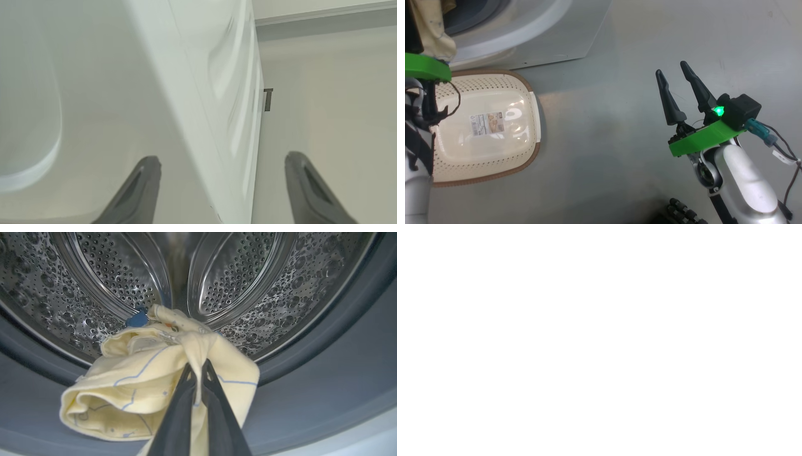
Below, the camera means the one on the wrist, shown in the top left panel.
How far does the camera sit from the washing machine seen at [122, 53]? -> Roughly 0.205m
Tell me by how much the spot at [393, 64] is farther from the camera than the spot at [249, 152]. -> Roughly 0.215m
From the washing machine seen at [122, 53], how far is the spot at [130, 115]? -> Roughly 0.056m
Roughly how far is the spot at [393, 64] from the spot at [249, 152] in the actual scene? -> Roughly 0.465m
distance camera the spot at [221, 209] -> Roughly 0.335m
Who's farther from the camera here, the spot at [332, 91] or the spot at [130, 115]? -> The spot at [332, 91]
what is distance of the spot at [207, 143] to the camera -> Roughly 0.301m
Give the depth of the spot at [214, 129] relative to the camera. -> Roughly 0.318m
